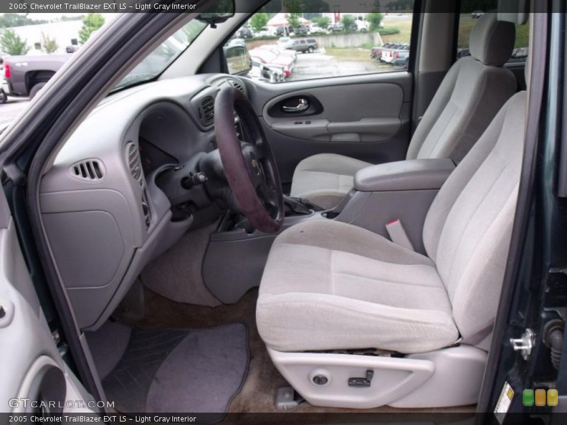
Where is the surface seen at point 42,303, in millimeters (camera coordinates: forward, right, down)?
(1272, -601, 228)

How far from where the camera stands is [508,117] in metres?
1.55

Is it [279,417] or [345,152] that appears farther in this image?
[345,152]

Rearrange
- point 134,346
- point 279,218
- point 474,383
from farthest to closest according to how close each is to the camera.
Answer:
point 134,346
point 279,218
point 474,383

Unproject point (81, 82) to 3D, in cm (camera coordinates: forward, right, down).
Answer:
(119, -47, -30)

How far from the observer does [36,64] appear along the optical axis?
1783 mm

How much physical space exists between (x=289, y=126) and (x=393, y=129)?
65 cm

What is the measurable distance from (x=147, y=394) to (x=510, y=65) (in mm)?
1956

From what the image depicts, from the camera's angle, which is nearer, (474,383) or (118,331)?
(474,383)

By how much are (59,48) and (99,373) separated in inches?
45.0

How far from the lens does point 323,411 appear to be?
61.5 inches

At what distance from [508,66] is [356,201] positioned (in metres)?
0.91

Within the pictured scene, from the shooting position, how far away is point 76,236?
1.44m

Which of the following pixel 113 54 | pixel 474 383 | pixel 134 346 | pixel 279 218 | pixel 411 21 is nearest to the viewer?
pixel 113 54

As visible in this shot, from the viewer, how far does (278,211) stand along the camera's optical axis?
1.75m

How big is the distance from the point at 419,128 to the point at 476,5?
65 cm

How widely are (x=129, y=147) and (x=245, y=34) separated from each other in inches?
64.9

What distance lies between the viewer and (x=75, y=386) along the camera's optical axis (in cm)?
103

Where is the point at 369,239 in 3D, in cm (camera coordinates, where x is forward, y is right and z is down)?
(181, 31, 10)

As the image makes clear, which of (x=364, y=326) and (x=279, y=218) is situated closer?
(x=364, y=326)

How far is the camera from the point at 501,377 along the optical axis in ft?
4.13

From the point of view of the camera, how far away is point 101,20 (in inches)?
50.2

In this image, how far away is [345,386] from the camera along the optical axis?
4.79 ft
